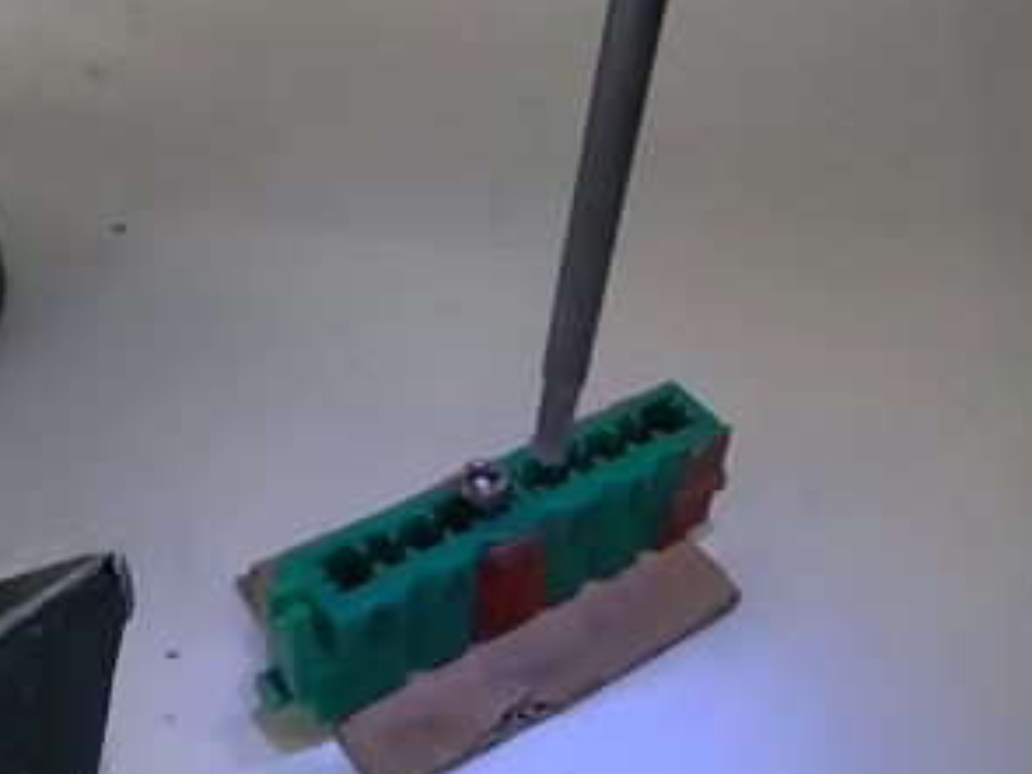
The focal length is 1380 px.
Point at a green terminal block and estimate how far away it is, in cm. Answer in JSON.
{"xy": [376, 604], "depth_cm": 11.8}
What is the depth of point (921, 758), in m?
0.132
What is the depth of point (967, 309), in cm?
17.8
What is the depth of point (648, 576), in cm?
13.9
